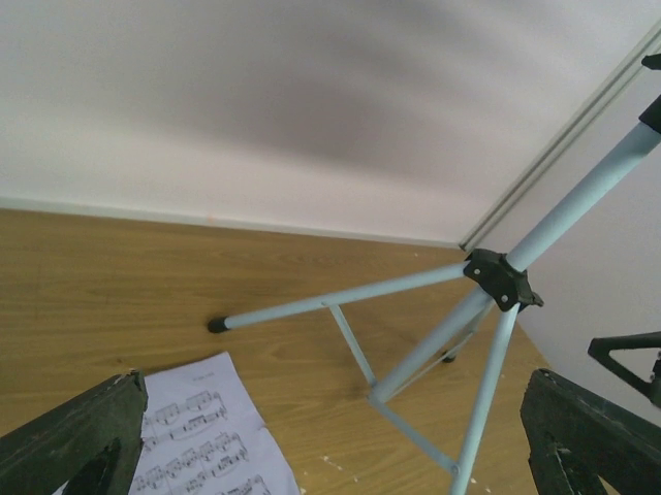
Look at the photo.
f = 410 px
Judging from the image, how far is the surface at column 253, row 408 from the surface at column 451, row 221?
a. 38.2 cm
b. 64.4 cm
Answer:
b
Nearer to camera: the surface at column 253, row 408, or the surface at column 451, row 221?
a. the surface at column 451, row 221
b. the surface at column 253, row 408
Answer:
b
How far away from the viewer does the surface at column 358, row 27 sit?
a. 33.3 cm
b. 77.0 cm
c. 50.6 cm
Answer:
c
Looking at this photo, what's the depth of the surface at column 164, row 423?
a. 77.6 cm
b. 156.8 cm
c. 38.4 cm
d. 316.8 cm
Answer:
c
camera to the surface at column 637, row 139 distance pls
a. 18.6 cm
b. 26.7 cm
Answer:
b
Quick one: depth of the surface at column 274, row 321?
a. 26.5 cm
b. 54.1 cm
Answer:
b
Judging from the image, how far is the surface at column 164, row 423 from the surface at column 606, row 131?
a. 27.1 cm
b. 40.1 cm
c. 87.8 cm
d. 59.3 cm
Answer:
c
Please report the distance between the lens and the surface at column 606, row 131.
a. 19.2 cm
b. 38.3 cm
c. 76.4 cm
Answer:
c
